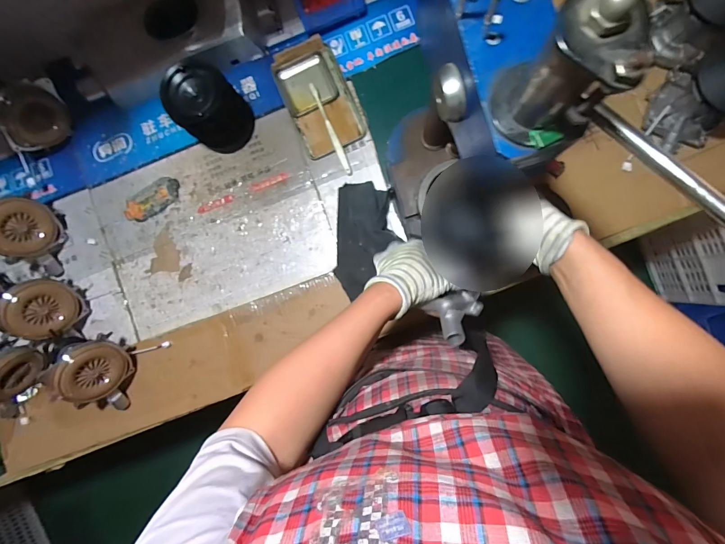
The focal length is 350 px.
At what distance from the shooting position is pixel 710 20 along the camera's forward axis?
1.639 feet

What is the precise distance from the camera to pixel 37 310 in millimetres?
600

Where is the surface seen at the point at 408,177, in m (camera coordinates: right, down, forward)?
(0.079, -0.161, 0.604)

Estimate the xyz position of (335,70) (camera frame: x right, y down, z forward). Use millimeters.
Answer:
(-51, -375, 657)

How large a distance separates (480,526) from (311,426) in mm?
207

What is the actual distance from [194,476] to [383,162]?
545 millimetres

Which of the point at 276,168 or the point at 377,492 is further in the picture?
the point at 276,168

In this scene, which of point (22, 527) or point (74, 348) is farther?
point (22, 527)

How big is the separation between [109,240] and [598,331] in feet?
2.628

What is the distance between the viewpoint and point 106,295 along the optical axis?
2.236 feet

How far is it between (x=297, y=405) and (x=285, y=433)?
26 mm

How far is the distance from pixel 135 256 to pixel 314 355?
20.84 inches

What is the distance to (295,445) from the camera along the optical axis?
0.329m

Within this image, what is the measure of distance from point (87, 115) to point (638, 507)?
36.76 inches

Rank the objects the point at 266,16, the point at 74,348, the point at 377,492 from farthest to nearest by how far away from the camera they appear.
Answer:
the point at 266,16 > the point at 74,348 > the point at 377,492

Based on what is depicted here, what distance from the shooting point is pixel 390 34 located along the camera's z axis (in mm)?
651

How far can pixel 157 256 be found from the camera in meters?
0.682

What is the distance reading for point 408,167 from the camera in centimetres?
60.5

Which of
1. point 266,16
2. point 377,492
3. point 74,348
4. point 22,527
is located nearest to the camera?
point 377,492

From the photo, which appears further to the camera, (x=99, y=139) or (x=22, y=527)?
(x=22, y=527)

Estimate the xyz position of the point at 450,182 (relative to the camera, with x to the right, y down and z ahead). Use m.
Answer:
(0.139, -0.141, 0.558)

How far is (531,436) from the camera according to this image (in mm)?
220

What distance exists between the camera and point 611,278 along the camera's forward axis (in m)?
0.308
